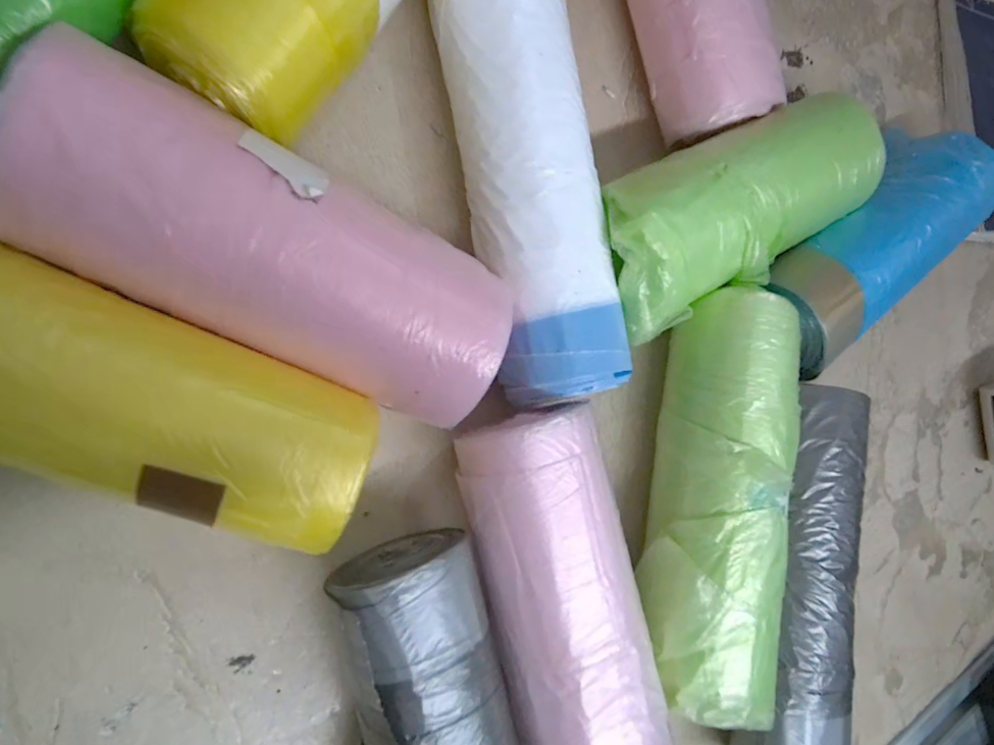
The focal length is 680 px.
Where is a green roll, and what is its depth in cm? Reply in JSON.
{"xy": [705, 214], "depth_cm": 23.2}
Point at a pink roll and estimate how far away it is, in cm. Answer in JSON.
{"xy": [120, 179], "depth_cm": 15.6}
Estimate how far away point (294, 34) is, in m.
0.18
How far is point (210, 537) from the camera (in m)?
0.20
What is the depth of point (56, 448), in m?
0.16
